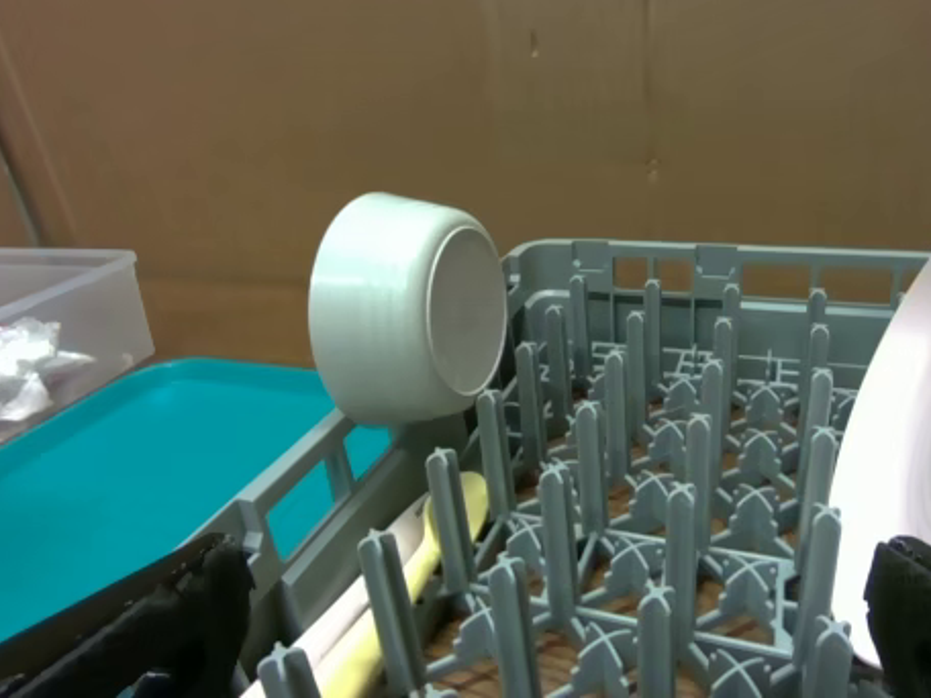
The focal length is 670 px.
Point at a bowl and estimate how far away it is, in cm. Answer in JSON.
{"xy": [407, 280], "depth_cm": 28.1}
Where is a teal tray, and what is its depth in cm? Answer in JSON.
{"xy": [103, 486], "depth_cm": 43.2}
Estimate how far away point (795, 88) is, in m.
0.53
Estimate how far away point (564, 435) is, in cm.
44.7
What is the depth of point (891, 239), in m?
0.55
